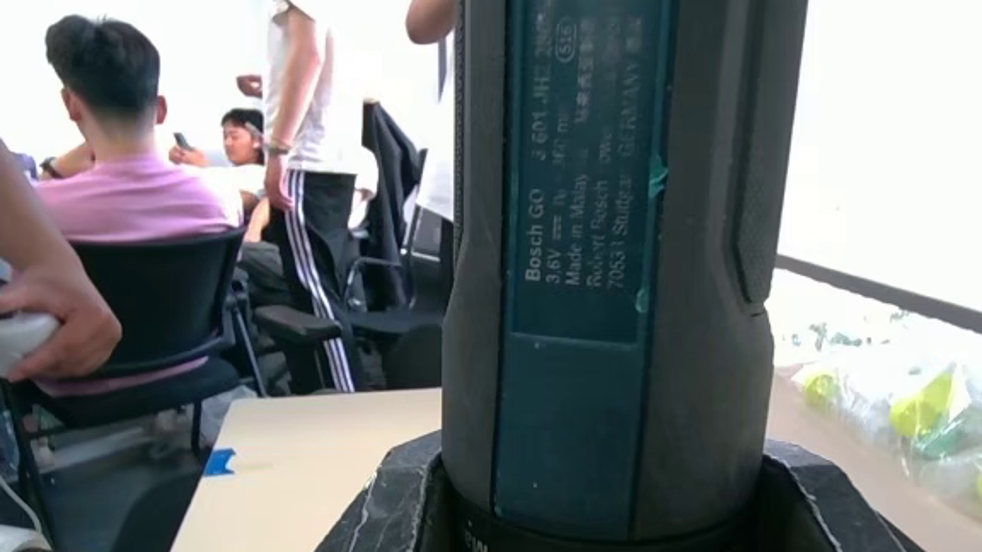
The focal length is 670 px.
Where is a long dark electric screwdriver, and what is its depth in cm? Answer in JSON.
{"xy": [623, 164], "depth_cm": 6.0}
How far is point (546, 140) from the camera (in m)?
0.061
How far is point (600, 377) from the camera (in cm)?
6.5
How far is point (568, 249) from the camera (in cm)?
6.3
